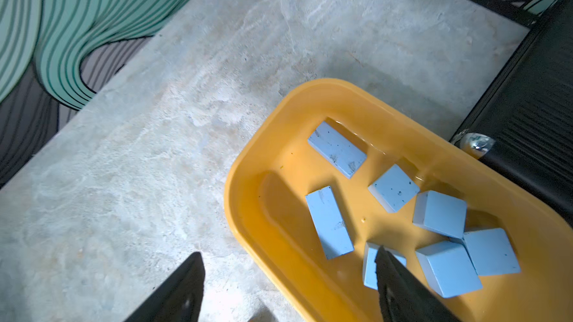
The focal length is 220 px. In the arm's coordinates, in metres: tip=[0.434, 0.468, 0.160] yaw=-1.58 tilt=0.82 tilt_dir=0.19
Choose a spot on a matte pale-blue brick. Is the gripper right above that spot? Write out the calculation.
Matte pale-blue brick: at (444, 260)
Going straight down, the gripper lands at: (313, 239)
Offset right in the picture ≈ 0.107 m
Offset up in the picture ≈ -0.010 m
Picture right, in the arm's axes = (cos(yaw), sin(yaw)) = (cos(-1.58), sin(-1.58)) = (-0.009, -1.000)
Picture up, in the arm's axes = (-sin(yaw), cos(yaw)) = (1.000, -0.009)
Move = offset right × picture right + offset up × picture up = 0.107 × (-0.009, -1.000) + (-0.010) × (1.000, -0.009) = (-0.011, -0.107) m
Target = tip + move = (0.434, 0.468) + (-0.011, -0.107) = (0.423, 0.361) m
Distance to move = √((-0.011)² + (-0.107)²) = 0.108 m
Lined up (within 0.02 m)? 0.108 ≥ 0.02, so no
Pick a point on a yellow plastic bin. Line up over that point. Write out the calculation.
Yellow plastic bin: at (537, 301)
Going straight down, the gripper lands at: (313, 239)
Offset right in the picture ≈ 0.152 m
Offset up in the picture ≈ -0.029 m
Picture right, in the arm's axes = (cos(yaw), sin(yaw)) = (cos(-1.58), sin(-1.58)) = (-0.009, -1.000)
Picture up, in the arm's axes = (-sin(yaw), cos(yaw)) = (1.000, -0.009)
Move = offset right × picture right + offset up × picture up = 0.152 × (-0.009, -1.000) + (-0.029) × (1.000, -0.009) = (-0.030, -0.152) m
Target = tip + move = (0.434, 0.468) + (-0.030, -0.152) = (0.404, 0.316) m
Distance to move = √((-0.030)² + (-0.152)²) = 0.155 m
Lined up already (within 0.02 m)? 0.155 ≥ 0.02, so no
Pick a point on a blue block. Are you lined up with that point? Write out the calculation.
Blue block: at (328, 142)
Going straight down, the gripper lands at: (313, 239)
Offset right in the picture ≈ 0.020 m
Offset up in the picture ≈ 0.093 m
Picture right, in the arm's axes = (cos(yaw), sin(yaw)) = (cos(-1.58), sin(-1.58)) = (-0.009, -1.000)
Picture up, in the arm's axes = (-sin(yaw), cos(yaw)) = (1.000, -0.009)
Move = offset right × picture right + offset up × picture up = 0.020 × (-0.009, -1.000) + 0.093 × (1.000, -0.009) = (0.093, -0.021) m
Target = tip + move = (0.434, 0.468) + (0.093, -0.021) = (0.527, 0.447) m
Distance to move = √(0.093² + (-0.021)²) = 0.095 m
Lined up (within 0.02 m)? 0.095 ≥ 0.02, so no
